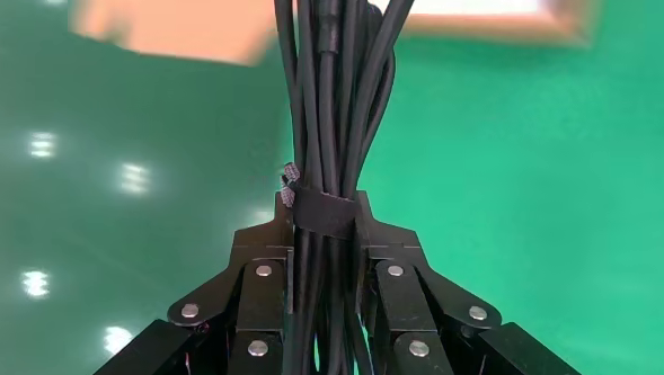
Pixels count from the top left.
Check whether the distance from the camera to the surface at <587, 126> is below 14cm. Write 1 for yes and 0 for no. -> 0
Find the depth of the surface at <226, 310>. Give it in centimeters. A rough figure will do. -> 11
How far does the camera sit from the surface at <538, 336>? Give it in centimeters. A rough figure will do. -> 31
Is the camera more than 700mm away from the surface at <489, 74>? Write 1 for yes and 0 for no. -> 0
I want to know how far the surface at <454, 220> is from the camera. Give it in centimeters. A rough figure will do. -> 32
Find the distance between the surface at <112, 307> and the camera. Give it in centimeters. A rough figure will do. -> 50
